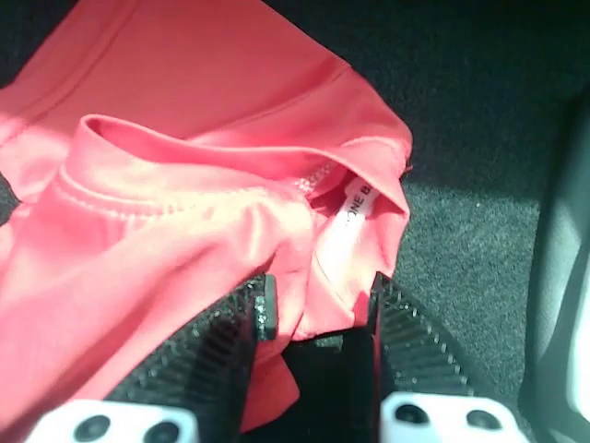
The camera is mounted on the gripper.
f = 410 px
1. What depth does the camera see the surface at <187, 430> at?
around 0.071 m
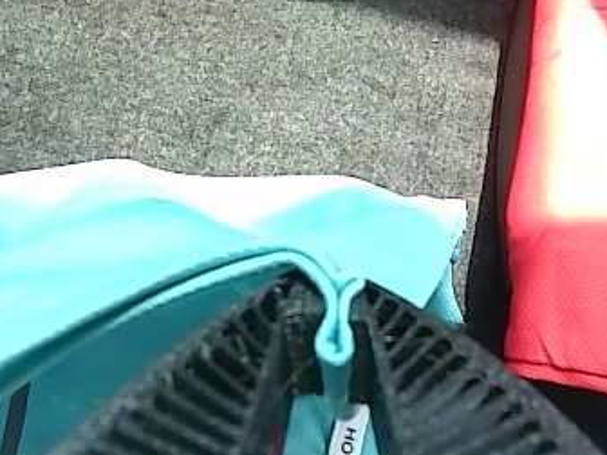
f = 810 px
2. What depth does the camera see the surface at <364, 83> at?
around 0.275 m
